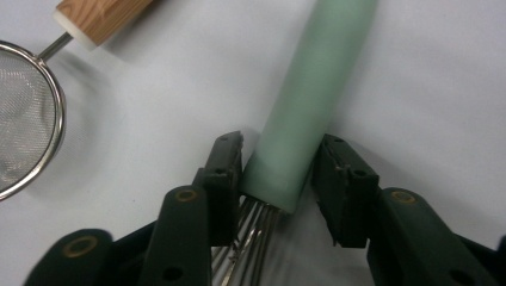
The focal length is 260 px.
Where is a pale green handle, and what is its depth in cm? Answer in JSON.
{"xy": [339, 20], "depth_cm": 10.4}
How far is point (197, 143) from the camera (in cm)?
12.0
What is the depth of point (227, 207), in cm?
7.3
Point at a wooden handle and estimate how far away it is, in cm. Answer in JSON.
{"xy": [99, 17], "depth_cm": 10.9}
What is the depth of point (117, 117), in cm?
12.7
